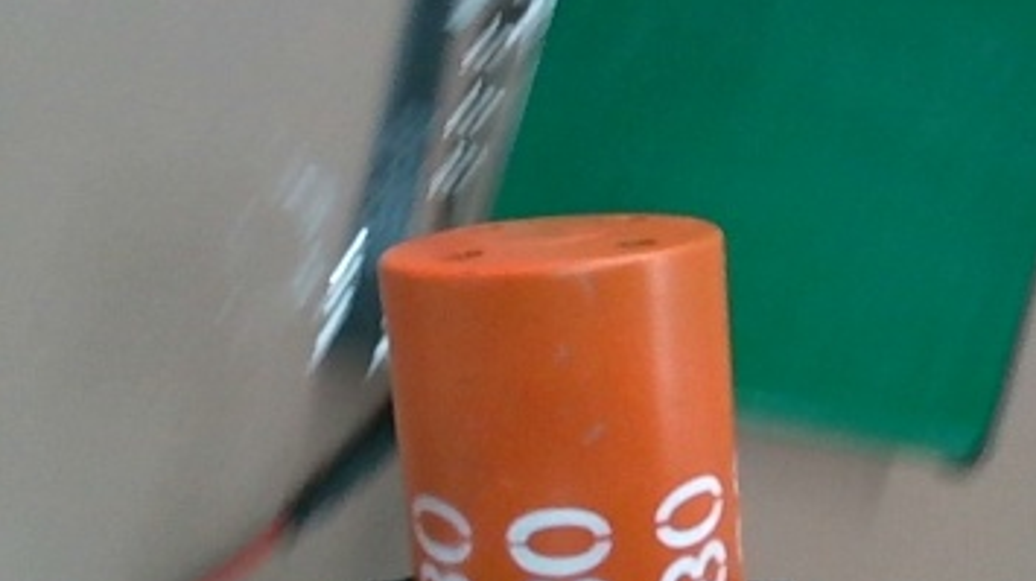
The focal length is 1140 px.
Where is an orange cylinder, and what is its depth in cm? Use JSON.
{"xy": [564, 401], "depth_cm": 12.7}
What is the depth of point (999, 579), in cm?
40.1
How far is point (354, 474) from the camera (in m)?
0.316
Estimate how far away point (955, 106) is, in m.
0.291
